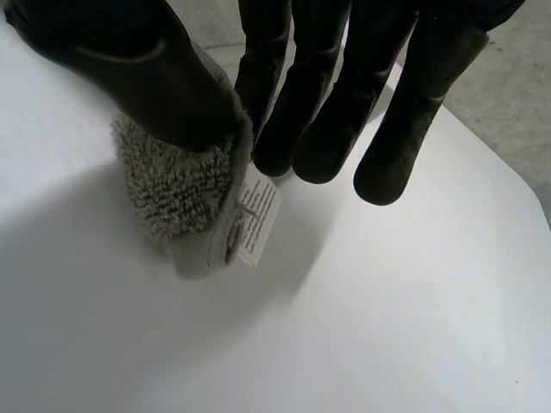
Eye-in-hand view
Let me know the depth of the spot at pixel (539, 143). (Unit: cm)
~55.1 cm
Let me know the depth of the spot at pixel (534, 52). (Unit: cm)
~50.0 cm
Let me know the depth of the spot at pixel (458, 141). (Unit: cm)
~49.8 cm
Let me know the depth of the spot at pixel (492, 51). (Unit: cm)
~52.2 cm
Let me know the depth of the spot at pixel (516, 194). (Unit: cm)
~49.7 cm
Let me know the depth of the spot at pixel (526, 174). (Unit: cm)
~57.9 cm
